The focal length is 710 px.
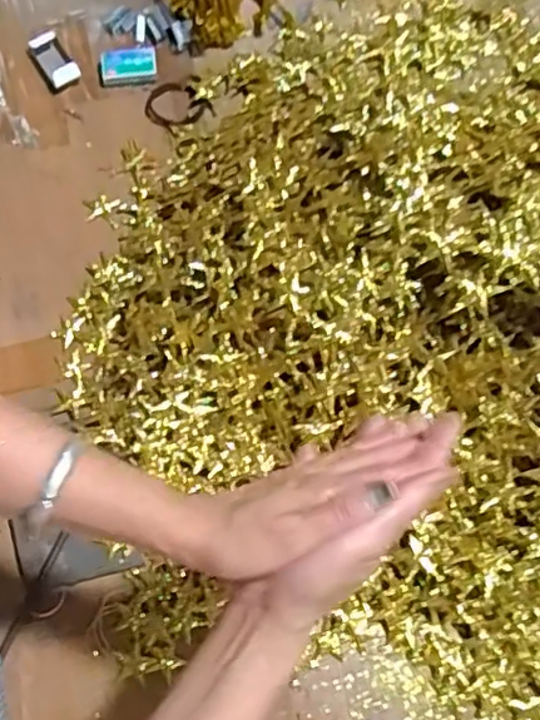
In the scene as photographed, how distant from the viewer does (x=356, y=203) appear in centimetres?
54.4

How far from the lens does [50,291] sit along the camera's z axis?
64.5 centimetres

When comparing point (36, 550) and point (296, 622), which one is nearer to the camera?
point (296, 622)

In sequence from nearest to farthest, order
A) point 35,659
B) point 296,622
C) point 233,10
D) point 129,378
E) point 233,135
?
point 296,622 → point 35,659 → point 129,378 → point 233,135 → point 233,10

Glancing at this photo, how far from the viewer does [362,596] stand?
1.830 feet

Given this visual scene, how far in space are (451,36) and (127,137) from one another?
1.100 feet

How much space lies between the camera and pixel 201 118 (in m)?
0.727

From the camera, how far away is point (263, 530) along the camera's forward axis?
1.148 feet

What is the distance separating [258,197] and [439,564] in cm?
31.7

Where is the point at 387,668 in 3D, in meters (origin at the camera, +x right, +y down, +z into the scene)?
(0.094, 0.247, 0.552)

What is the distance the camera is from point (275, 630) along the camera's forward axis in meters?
0.351

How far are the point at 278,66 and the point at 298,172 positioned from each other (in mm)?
222

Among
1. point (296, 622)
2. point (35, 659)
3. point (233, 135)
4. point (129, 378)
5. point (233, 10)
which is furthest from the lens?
point (233, 10)

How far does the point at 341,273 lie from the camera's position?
544 millimetres

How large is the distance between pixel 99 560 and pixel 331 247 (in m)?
0.298

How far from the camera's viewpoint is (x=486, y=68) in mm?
787

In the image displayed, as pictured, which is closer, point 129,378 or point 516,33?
point 129,378

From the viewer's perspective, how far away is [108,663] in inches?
20.58

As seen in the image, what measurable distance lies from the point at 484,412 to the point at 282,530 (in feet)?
0.849

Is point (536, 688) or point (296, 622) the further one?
point (536, 688)

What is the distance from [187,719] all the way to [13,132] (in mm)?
581

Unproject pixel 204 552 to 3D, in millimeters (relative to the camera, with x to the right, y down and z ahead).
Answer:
(-33, 98, 349)

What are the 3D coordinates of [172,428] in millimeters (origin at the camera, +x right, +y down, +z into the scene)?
(-80, 58, 572)
